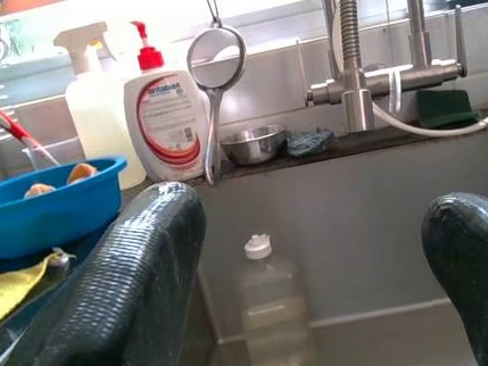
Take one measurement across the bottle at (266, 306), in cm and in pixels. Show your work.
Physical size ≈ 7.7 cm
Endpoints: (241, 310), (307, 300)
Apparent size = sqrt((307 - 241)^2 + (310 - 300)^2) = 67 px
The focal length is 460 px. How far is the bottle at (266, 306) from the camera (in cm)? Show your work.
Distance from the camera = focal length * physical size / apparent size = 460 * 7.7 / 67 = 52.9 cm
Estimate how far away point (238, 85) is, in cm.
58.0
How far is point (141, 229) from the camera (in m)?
0.07
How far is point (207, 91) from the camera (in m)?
0.56
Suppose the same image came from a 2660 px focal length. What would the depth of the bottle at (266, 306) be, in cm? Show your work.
Distance from the camera = focal length * physical size / apparent size = 2660 * 7.7 / 67 = 305.7 cm
